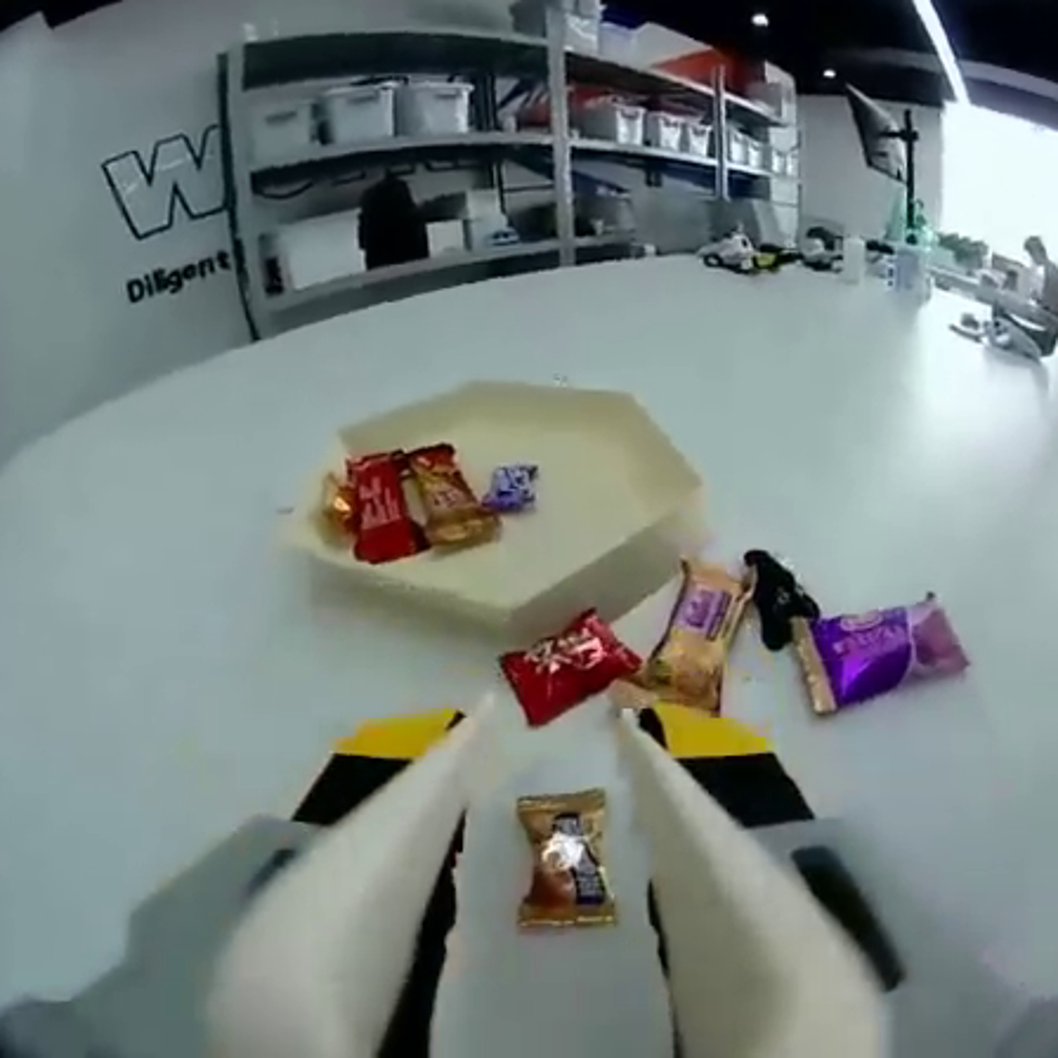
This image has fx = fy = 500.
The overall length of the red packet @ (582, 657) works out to 4 cm.
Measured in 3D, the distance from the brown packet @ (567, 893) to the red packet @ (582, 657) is 8 cm.
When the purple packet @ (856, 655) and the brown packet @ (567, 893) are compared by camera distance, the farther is the purple packet.
